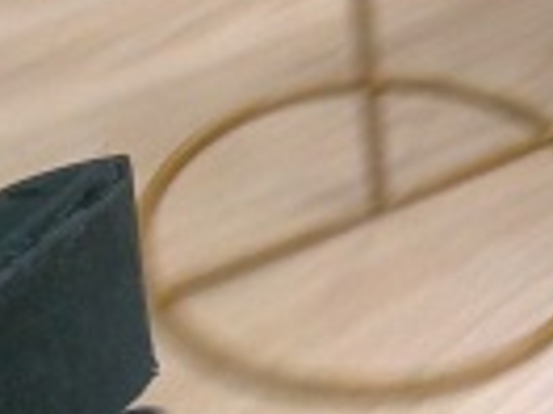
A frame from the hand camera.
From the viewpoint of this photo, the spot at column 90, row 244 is 3.4 inches away.
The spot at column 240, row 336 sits 10.8 inches from the camera.
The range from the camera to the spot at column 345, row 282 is 11.3 inches.
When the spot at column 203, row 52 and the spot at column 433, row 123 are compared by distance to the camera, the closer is the spot at column 433, row 123.
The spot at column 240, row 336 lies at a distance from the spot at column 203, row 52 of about 6.7 inches.
